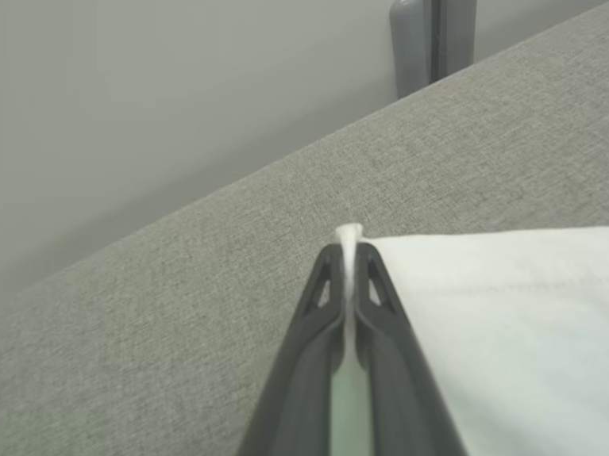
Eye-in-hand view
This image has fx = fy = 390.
(1) Does the spot at pixel [155, 248] appear closer to the camera than the bare pale wall at [90, 74] in this picture? Reply YES or NO.
Solution: YES.
(2) Does the spot at pixel [19, 201] appear closer to the camera than the spot at pixel [110, 425] in this picture? Reply YES or NO.
Solution: NO.
(3) Does the spot at pixel [50, 96] appear closer to the camera than the spot at pixel [274, 264] in this picture? Reply YES or NO.
Solution: NO.
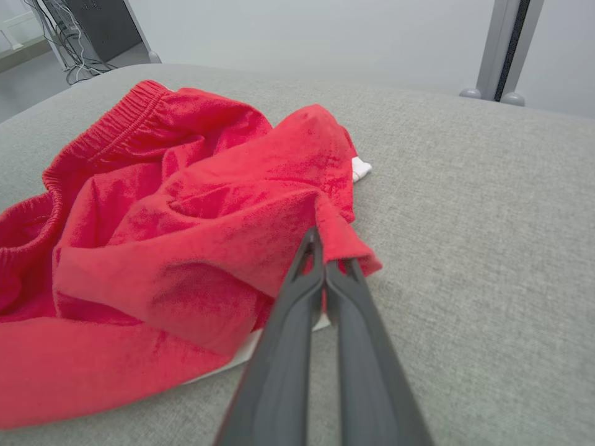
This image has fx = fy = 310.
(4) Does the spot at pixel [442, 379] appear closer to the camera than the spot at pixel [465, 111] in this picture? Reply YES or NO.
Solution: YES.
(5) Does the garment at [180, 236] appear closer to the camera than the spot at pixel [216, 63] in this picture? Reply YES or NO.
Solution: YES.
(6) Does the spot at pixel [87, 240] appear closer to the camera than the spot at pixel [393, 19] in this picture? Reply YES or NO.
Solution: YES.
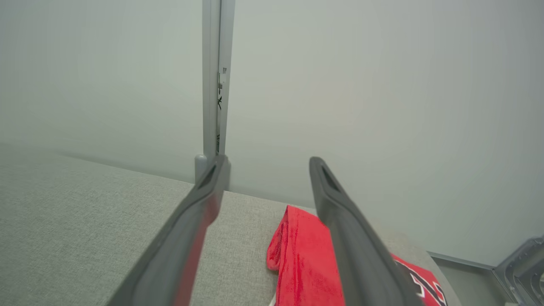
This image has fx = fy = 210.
(7) Does the spot at pixel [92, 288] appear closer to the camera than the spot at pixel [106, 191] in this picture? Reply YES or NO.
Solution: YES.
(8) Does the garment at [297, 255] appear closer to the camera than the spot at pixel [424, 242] in this picture? Reply YES or NO.
Solution: YES.
(9) Does the spot at pixel [302, 121] appear closer to the camera than the spot at pixel [91, 287] in this picture? Reply YES or NO.
Solution: NO.
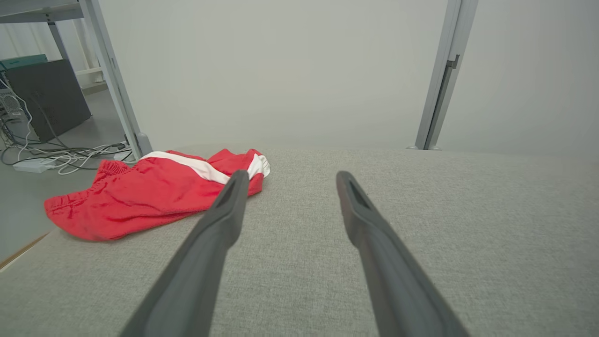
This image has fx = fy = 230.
(10) Does the spot at pixel [266, 162] appear closer to the camera than the shorts at [150, 194] in this picture? Reply YES or NO.
Solution: NO.
(11) Does the spot at pixel [536, 313] appear closer to the camera than the metal frame leg at [112, 80] in this picture? Reply YES or NO.
Solution: YES.
(12) Does the spot at pixel [253, 80] appear closer to the camera than the spot at pixel [434, 215] in this picture? Reply YES or NO.
Solution: NO.
